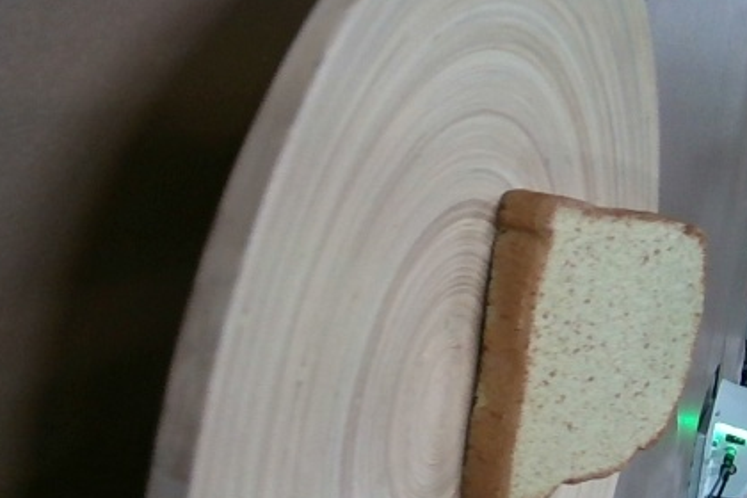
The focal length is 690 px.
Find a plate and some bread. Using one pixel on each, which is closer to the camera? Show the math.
Plate: pixel (372, 290), depth ≈ 16.0 cm
Bread: pixel (594, 353), depth ≈ 24.7 cm
Depths: 16.0 < 24.7
Closer: plate
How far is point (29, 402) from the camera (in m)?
0.11
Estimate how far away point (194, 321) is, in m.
0.09
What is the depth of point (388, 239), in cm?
16.1
